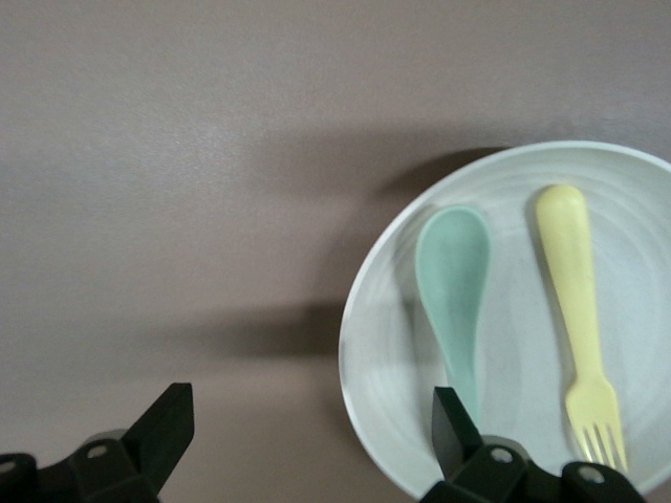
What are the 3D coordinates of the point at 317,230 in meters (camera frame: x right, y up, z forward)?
(-0.011, 0.013, 0.203)

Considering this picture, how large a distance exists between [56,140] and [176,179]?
5.8 cm

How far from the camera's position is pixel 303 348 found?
0.711 ft

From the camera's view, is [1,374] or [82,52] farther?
[1,374]

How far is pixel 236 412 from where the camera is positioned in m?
0.222

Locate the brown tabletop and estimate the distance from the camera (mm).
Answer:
(188,157), 193 mm

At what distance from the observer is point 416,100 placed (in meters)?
0.191

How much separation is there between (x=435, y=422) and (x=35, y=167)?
0.211 metres

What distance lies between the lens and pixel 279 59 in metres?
0.185

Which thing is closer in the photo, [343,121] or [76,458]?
[76,458]

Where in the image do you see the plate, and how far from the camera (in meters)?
(515,357), 0.220 meters

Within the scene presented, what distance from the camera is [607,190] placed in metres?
0.198

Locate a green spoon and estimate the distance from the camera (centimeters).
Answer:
(454, 294), 20.2 centimeters

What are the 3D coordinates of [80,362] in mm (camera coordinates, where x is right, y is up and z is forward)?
(-137, -56, 213)

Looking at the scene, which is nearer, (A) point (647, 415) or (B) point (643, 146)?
(B) point (643, 146)

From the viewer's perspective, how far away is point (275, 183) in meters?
0.197

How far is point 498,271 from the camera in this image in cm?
20.9

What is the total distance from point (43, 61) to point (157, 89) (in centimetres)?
5.1

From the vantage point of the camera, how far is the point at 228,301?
8.23 inches

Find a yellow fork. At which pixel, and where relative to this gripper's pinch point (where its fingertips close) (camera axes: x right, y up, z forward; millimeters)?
[580, 315], offset (135, 31, 44)

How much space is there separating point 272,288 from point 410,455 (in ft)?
0.389
